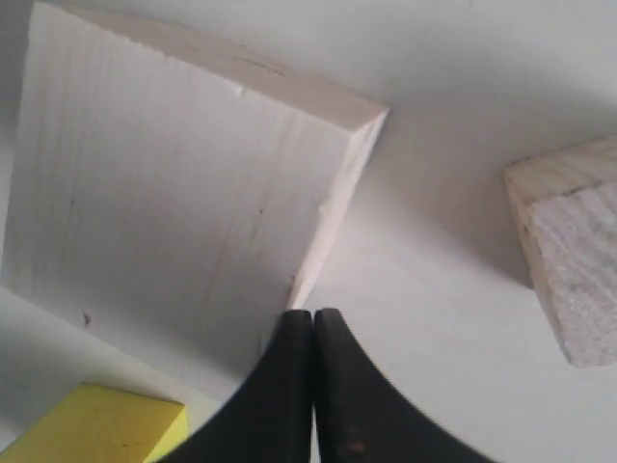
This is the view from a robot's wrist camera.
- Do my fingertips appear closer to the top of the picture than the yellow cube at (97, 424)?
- yes
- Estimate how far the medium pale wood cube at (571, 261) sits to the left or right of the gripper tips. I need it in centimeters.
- 6.6 centimeters to the right
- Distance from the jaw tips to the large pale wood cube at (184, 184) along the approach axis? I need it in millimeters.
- approx. 8 millimeters
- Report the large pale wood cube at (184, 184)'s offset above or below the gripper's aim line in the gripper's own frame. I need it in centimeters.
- 4.0 centimeters up
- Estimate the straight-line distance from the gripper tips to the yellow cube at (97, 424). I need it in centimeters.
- approx. 16.0 centimeters
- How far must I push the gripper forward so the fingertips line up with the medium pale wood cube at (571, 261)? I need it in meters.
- approx. 0.009 meters
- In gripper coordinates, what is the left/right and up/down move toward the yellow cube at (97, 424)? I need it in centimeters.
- 9.9 centimeters to the left / 9.9 centimeters down
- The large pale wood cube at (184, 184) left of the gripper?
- yes
